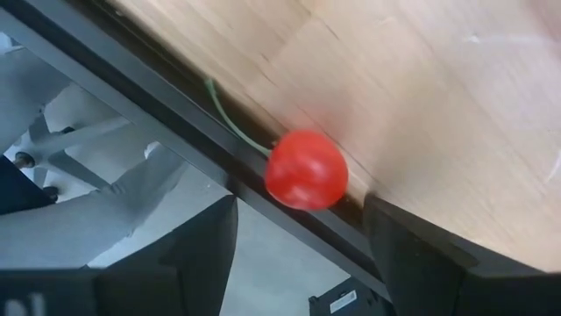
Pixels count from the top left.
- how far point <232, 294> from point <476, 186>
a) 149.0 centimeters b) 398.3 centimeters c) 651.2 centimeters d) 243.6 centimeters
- a)
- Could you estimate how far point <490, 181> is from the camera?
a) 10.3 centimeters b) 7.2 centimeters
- a)
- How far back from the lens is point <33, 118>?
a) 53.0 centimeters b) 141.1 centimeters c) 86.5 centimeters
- a)
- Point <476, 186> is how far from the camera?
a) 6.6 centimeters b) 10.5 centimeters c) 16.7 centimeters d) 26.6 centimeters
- b)
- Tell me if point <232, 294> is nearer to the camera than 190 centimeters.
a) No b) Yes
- b)
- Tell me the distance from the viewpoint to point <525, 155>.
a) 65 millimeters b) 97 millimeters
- b)
